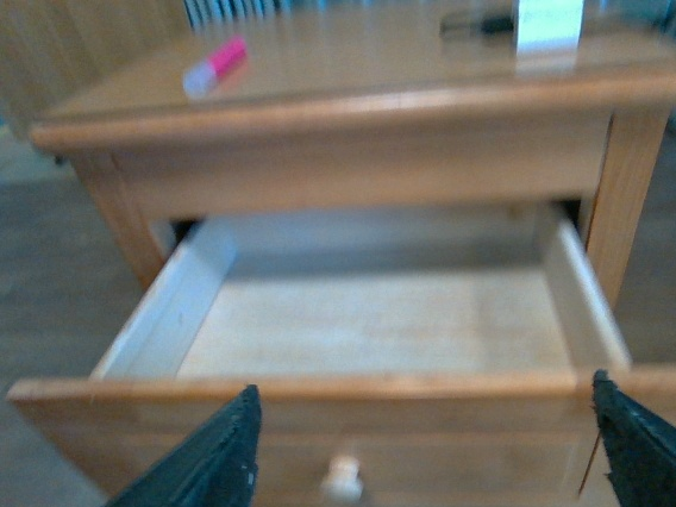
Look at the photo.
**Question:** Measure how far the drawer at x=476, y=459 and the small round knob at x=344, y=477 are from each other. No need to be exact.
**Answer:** 8 centimeters.

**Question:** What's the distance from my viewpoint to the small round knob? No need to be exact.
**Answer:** 28 centimeters.

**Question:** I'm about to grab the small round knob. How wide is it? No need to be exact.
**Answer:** 2 centimeters.

